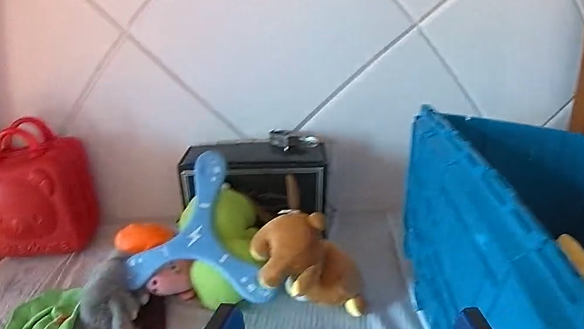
Query: would the green plush hat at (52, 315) travel farther from the camera or closer to it on its way to the blue plastic bin at (491, 196)?
Result: closer
Query: what's the camera-frame offset from the green plush hat at (52, 315) to the brown plush bear at (316, 270) (left/right, up/down, forward/back)? In cm, please.
Result: right by 45; up by 9; forward by 5
Query: With fingers that open to 20 centimetres, is the brown plush bear too wide for the gripper to close around it?
Result: no
Query: On screen, relative to the brown plush bear, is the blue plastic bin at (491, 196) up or down?
Result: up
Query: Which direction, right or left, gets the green plush hat over to the blue plastic bin at (491, 196)?
Result: right
